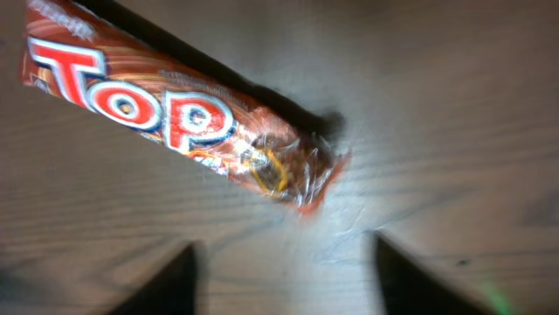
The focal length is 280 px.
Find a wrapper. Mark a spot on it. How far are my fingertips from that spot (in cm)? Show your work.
Where the fingertips would meet: pixel (276, 260), depth ≈ 9.5 cm
Wrapper: pixel (88, 64), depth ≈ 11.8 cm
Forward = object depth - fingertip depth = 11.8 - 9.5 = 2.3 cm
Right of the fingertips ≈ -7.9 cm
Down from the fingertips ≈ -7.3 cm
Total distance = √(forward² + right² + down²) = √(2.3² + (-7.9)² + (-7.3)²) = 11.0 cm
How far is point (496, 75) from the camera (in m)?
0.134
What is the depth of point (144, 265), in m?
0.227
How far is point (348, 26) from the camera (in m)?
0.127
